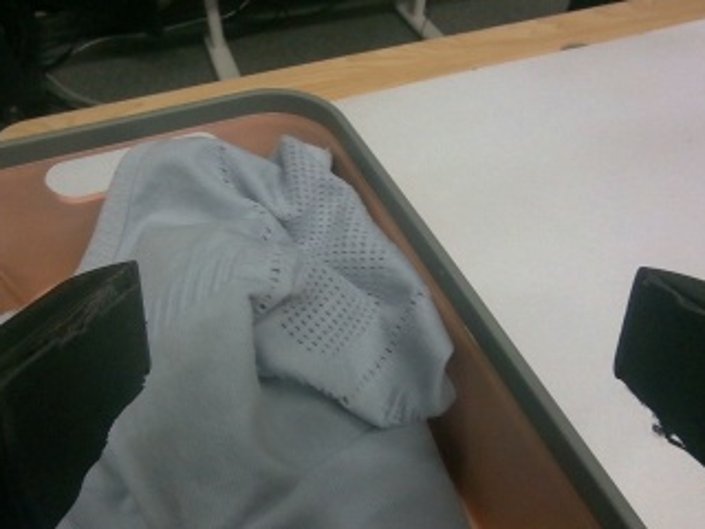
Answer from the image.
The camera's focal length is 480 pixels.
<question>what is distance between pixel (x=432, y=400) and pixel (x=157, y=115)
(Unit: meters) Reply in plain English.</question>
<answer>As the crow flies, pixel (x=432, y=400) to pixel (x=157, y=115) is 0.176 m.</answer>
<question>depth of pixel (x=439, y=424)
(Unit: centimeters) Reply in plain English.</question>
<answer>From the lens, pixel (x=439, y=424) is about 20.0 cm away.</answer>
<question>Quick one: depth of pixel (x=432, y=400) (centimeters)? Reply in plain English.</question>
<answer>Relative to the camera, pixel (x=432, y=400) sits at a depth of 16.9 cm.</answer>
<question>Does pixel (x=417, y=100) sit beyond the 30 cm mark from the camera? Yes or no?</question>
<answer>yes</answer>
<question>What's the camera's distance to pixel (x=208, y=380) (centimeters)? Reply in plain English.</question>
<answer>In camera coordinates, pixel (x=208, y=380) has a depth of 13.8 cm.</answer>
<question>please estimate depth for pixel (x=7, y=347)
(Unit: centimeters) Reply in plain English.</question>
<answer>From the lens, pixel (x=7, y=347) is about 5.9 cm away.</answer>
